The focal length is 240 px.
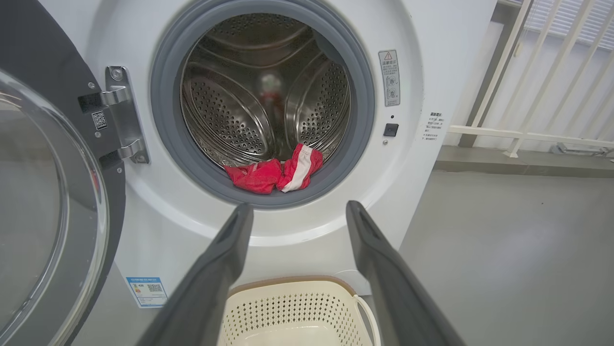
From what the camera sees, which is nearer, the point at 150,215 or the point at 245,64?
the point at 150,215

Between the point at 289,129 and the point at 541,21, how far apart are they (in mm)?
1596

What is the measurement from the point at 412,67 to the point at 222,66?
1.631 ft

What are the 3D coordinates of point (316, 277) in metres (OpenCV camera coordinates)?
(0.019, 0.199, 0.506)

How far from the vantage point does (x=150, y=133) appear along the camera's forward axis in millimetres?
344

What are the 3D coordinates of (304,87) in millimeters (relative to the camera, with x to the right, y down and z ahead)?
(-7, -279, 663)

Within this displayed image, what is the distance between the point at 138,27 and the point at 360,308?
1.965ft

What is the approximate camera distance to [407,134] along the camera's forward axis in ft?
1.291

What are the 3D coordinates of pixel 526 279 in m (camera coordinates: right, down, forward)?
(0.717, 0.307, 0.733)

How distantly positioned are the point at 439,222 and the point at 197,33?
1020 mm

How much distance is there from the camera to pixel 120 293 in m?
0.562

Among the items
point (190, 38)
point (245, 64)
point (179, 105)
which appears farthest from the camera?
point (245, 64)

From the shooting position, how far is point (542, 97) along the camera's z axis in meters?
1.351

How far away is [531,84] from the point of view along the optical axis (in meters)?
1.362

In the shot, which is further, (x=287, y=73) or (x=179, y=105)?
(x=287, y=73)

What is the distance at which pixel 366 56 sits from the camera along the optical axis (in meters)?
0.329

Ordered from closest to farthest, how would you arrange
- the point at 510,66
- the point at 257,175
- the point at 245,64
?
the point at 257,175
the point at 245,64
the point at 510,66

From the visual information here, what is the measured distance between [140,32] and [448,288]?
90.6cm

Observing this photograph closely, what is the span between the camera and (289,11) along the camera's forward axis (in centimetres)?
28.5

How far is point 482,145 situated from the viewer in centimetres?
163.8

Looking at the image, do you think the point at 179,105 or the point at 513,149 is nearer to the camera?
the point at 179,105

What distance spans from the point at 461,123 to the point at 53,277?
183.5 centimetres

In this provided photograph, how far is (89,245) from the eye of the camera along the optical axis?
0.715ft
